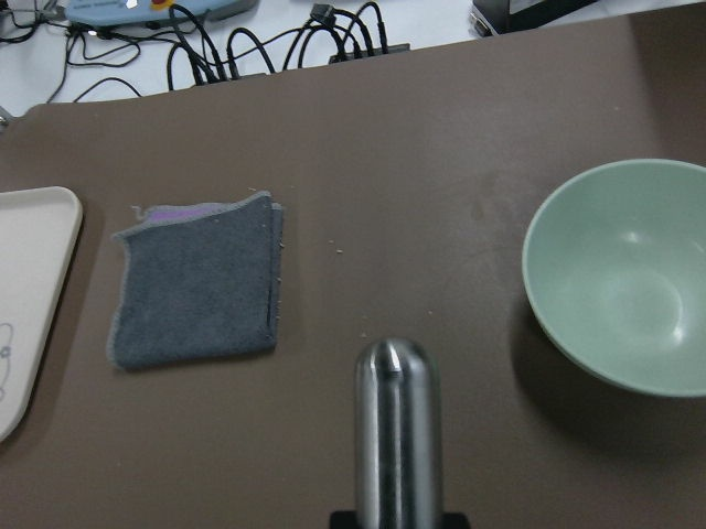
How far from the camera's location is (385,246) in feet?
1.20

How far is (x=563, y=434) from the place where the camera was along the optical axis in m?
0.29

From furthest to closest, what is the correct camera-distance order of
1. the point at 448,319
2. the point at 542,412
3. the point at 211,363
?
the point at 211,363, the point at 448,319, the point at 542,412

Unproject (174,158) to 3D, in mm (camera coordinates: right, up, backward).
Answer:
(-157, 92, -448)

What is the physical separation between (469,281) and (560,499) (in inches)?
5.39

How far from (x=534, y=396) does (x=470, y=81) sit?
25.4 cm

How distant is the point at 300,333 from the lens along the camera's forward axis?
0.35m

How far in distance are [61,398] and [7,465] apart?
0.06 m

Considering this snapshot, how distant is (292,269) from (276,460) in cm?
13.1

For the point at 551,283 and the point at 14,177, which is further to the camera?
the point at 14,177

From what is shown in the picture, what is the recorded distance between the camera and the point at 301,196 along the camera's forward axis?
400 millimetres

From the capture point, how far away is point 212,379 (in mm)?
348

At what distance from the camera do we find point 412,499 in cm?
9.8

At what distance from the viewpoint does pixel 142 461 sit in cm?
33.4

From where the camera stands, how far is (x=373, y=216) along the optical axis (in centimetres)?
37.8

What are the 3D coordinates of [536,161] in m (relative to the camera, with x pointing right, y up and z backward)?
(0.132, 0.073, -0.369)

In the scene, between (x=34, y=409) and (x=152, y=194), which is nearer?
(x=34, y=409)

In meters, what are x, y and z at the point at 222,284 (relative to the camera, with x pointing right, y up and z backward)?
(-0.096, -0.016, -0.369)

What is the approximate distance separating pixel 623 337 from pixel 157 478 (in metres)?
0.30

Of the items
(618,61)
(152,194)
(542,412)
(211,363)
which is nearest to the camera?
(542,412)

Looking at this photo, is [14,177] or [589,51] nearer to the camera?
[589,51]

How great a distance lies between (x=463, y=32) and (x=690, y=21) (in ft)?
0.79

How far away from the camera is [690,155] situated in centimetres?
34.5
